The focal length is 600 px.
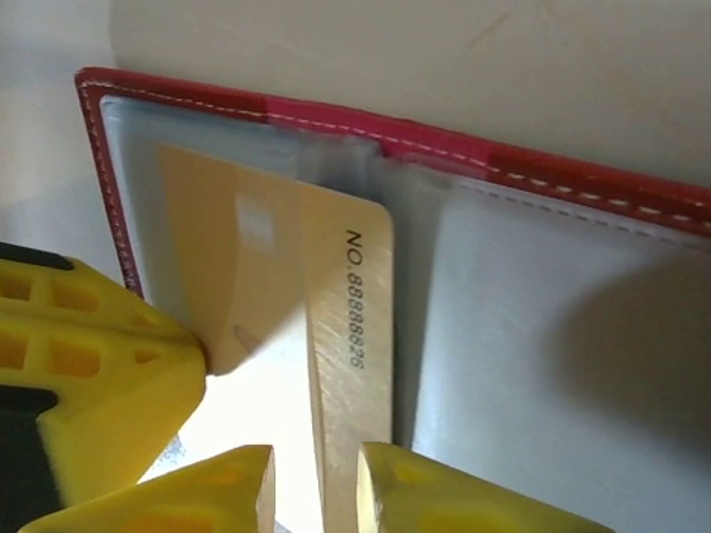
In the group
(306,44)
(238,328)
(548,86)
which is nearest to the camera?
(548,86)

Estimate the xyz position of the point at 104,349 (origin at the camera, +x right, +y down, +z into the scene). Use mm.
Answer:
(-49, 16, 113)

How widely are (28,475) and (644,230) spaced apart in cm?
10.2

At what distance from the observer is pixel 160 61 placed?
0.382 feet

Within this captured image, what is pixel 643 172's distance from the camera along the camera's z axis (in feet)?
0.222

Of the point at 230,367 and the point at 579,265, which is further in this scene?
the point at 230,367

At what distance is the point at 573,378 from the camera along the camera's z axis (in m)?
0.081

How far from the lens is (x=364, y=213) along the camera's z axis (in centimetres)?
8.7

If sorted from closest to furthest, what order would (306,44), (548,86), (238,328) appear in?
(548,86)
(306,44)
(238,328)

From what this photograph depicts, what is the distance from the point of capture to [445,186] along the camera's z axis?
0.079 meters

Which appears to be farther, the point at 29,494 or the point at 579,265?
the point at 29,494

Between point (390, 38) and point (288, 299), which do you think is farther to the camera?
point (288, 299)

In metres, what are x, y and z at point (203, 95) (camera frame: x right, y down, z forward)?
(-0.028, -0.031, 0.107)

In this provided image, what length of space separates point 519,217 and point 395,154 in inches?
0.79

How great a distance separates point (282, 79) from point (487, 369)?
2.19 inches

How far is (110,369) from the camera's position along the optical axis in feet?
0.361

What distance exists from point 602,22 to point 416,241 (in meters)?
0.036

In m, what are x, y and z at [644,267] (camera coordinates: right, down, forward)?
(0.032, 0.000, 0.069)

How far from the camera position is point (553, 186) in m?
0.072

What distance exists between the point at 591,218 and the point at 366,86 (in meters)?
0.037

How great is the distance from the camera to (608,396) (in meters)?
0.079

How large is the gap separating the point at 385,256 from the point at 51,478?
71 millimetres

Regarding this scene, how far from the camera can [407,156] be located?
8.3 centimetres
